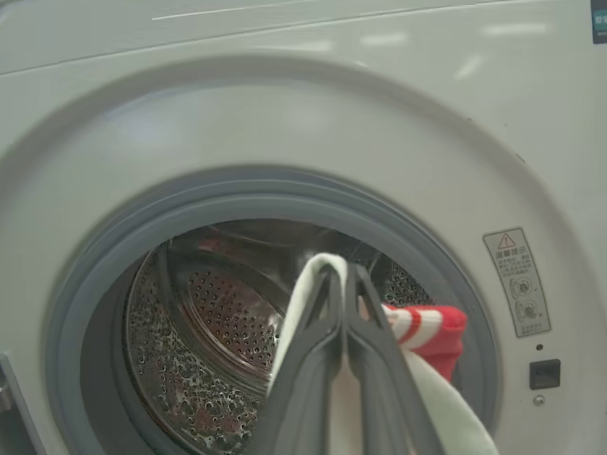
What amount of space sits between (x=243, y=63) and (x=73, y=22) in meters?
0.10

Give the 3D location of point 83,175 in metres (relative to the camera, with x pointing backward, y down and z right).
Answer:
(-0.243, -0.034, -0.144)

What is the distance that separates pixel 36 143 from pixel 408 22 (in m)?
0.25

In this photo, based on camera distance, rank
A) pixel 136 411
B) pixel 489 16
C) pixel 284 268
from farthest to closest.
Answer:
1. pixel 284 268
2. pixel 136 411
3. pixel 489 16

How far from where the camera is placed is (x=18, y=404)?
0.28 m

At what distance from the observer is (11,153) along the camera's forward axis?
0.797 ft

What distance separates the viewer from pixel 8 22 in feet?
0.70

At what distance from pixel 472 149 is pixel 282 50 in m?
0.13

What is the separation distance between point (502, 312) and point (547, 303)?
0.103 feet

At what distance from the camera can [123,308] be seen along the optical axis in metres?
0.33

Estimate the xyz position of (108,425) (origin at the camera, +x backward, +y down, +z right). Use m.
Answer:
(-0.303, 0.168, -0.165)

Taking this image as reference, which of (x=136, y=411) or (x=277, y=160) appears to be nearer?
(x=277, y=160)

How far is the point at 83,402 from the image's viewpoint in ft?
0.93

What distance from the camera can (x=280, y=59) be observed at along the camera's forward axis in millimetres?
213

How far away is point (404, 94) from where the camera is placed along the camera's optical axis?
0.702 ft

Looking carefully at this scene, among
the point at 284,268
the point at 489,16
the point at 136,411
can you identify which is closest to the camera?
the point at 489,16

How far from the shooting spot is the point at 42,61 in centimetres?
22.4

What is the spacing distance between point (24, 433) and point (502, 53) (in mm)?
434

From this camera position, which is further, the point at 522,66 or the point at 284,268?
the point at 284,268

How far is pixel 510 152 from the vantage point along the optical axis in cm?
21.4

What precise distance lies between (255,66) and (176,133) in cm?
6.5

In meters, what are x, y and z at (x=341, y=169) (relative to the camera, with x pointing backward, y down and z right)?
(-0.231, -0.038, 0.025)

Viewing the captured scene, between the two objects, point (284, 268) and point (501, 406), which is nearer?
point (501, 406)
